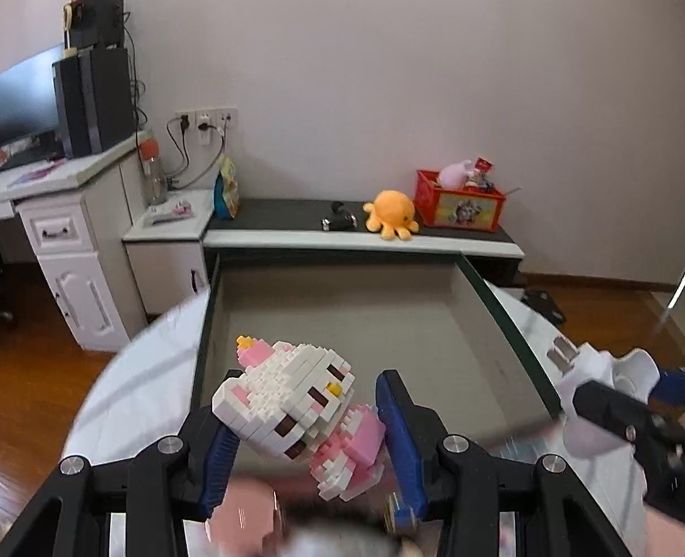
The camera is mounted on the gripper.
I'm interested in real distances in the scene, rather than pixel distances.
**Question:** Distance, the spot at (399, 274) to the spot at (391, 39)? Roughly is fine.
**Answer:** The distance is about 112 centimeters.

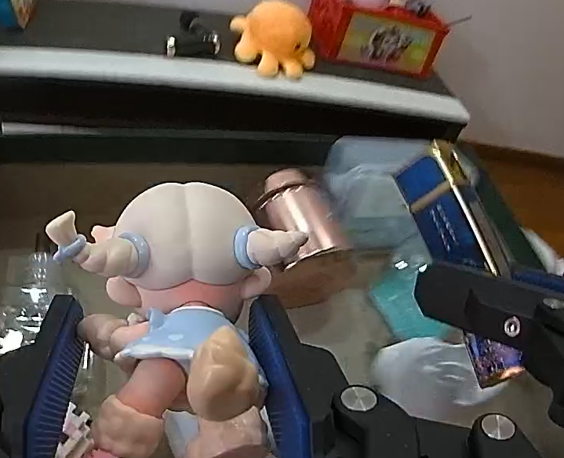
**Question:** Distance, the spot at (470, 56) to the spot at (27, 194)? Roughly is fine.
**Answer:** The distance is about 161 centimeters.

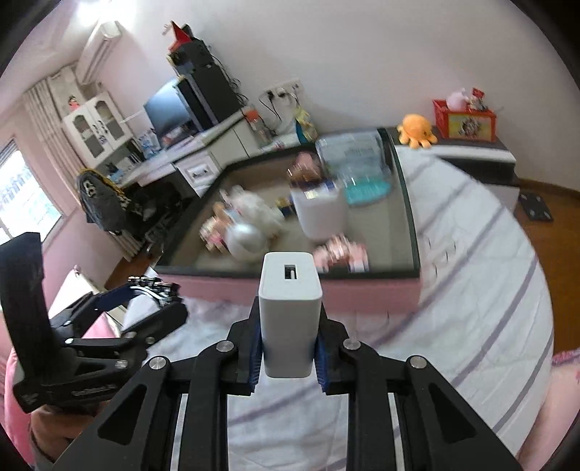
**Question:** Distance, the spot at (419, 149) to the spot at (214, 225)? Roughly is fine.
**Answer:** The distance is about 96 centimeters.

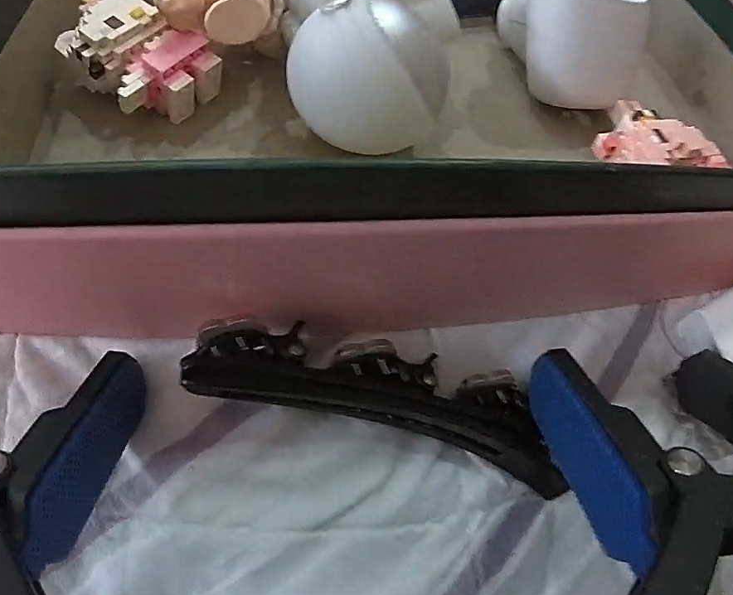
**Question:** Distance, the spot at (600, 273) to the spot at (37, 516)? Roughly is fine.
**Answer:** The distance is about 13 centimeters.

